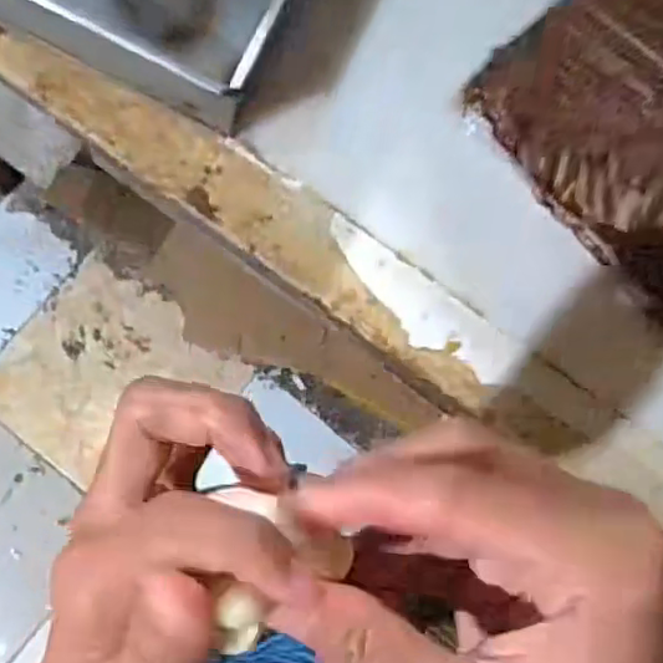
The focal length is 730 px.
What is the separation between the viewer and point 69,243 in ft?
4.686

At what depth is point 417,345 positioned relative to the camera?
546 mm

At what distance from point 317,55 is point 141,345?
93.7cm

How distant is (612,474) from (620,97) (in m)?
0.274

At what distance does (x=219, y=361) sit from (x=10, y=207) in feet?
1.642

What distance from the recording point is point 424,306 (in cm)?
54.4

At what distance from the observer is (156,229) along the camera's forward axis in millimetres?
1432

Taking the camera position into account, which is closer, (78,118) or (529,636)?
(529,636)

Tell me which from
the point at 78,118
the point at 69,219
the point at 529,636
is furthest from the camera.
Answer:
the point at 69,219

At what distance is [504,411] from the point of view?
1.872 feet

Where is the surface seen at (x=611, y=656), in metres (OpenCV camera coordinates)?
(0.068, 0.080, 0.172)

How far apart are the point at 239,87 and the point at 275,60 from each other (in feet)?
0.317

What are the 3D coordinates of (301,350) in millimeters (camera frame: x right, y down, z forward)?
(-63, 46, 1471)

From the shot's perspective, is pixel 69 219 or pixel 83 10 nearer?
pixel 83 10

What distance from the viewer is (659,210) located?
23.42 inches

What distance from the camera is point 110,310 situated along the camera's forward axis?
56.41 inches

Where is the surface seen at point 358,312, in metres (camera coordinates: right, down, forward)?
(0.018, -0.010, 0.540)

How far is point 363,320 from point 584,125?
0.720 ft

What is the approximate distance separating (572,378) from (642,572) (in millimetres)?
424

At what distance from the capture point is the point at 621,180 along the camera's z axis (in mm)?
595

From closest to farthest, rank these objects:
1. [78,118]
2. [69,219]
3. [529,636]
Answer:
1. [529,636]
2. [78,118]
3. [69,219]

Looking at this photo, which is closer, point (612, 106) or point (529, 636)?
point (529, 636)

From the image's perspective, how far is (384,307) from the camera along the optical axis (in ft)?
1.766
